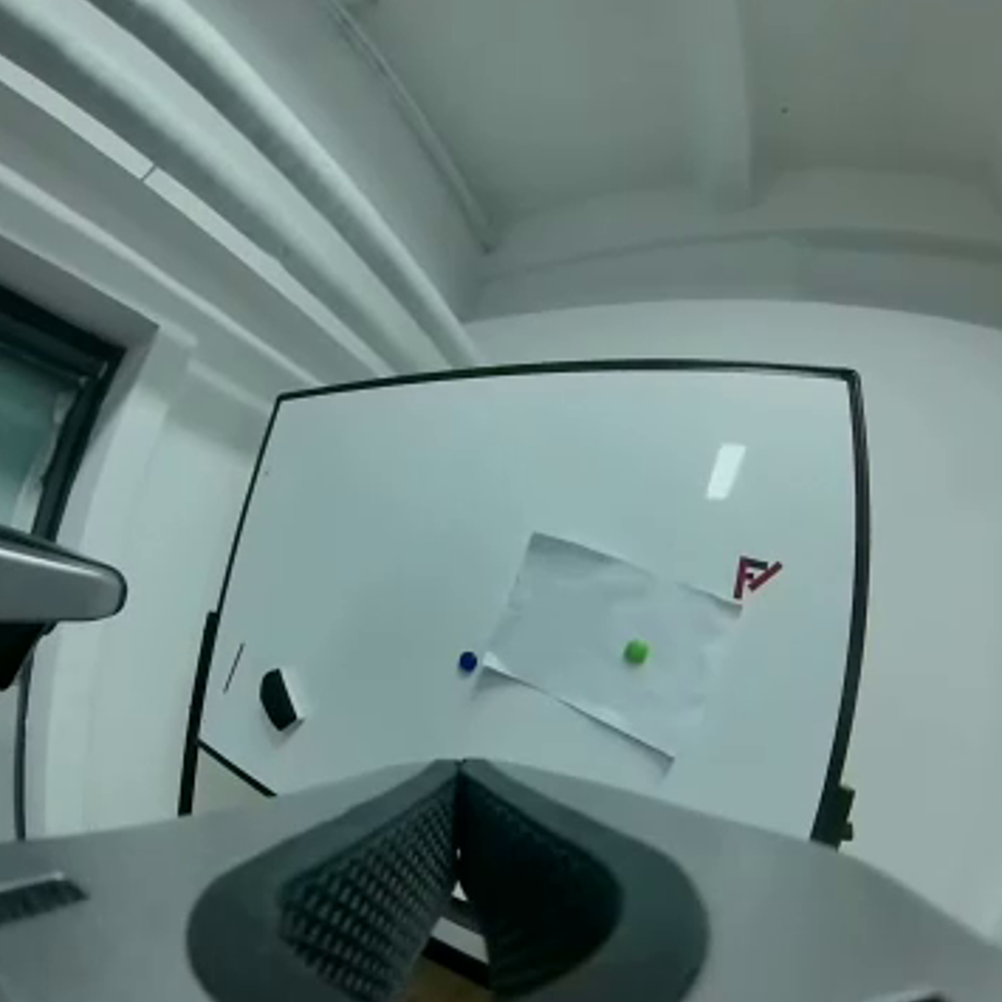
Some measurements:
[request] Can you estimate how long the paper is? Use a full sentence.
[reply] The actual length of the paper is close to 30.1 centimetres.
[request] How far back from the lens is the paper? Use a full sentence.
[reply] The estimated depth of the paper from the camera is 58.7 centimetres.
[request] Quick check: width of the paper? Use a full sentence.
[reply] The breadth of the paper is about 21.4 centimetres.
